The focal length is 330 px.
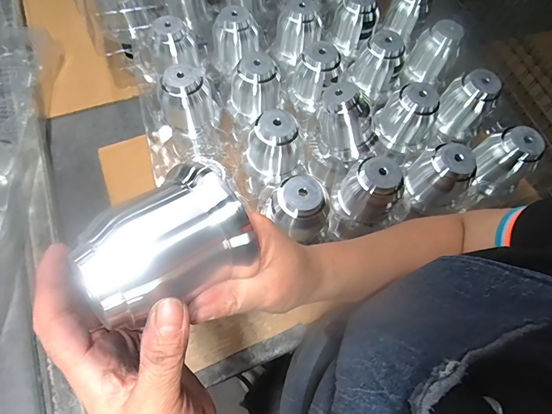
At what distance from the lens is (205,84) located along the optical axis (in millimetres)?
489

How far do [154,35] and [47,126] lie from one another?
284mm

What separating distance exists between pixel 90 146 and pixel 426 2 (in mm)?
663

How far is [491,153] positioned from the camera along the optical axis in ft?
1.563

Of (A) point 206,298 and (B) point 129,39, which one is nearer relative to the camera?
(A) point 206,298

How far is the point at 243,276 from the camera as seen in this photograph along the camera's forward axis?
0.678 feet

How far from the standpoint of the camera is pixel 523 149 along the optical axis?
44.8cm

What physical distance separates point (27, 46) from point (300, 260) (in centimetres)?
77.4

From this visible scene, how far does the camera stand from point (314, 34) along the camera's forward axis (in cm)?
58.0

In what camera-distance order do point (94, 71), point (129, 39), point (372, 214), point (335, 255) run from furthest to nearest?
point (94, 71) → point (129, 39) → point (372, 214) → point (335, 255)

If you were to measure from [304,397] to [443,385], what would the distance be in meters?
0.211

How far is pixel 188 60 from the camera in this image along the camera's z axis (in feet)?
1.802

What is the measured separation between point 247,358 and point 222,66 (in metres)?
0.472

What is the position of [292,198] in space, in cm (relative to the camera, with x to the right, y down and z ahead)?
(2.0, -1.0, 39.0)

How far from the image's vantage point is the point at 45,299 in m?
0.176

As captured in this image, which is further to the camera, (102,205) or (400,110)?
(102,205)

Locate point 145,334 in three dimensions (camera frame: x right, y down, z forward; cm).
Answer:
(-6.2, 6.1, 15.8)

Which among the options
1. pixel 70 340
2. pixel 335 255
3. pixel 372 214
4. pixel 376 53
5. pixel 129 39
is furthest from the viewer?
pixel 129 39

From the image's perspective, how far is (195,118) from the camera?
1.673ft

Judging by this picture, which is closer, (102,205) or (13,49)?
(102,205)

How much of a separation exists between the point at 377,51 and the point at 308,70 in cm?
11.8

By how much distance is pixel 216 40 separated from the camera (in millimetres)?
550

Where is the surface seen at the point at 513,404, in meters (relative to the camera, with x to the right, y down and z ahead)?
(0.113, 0.094, 0.159)
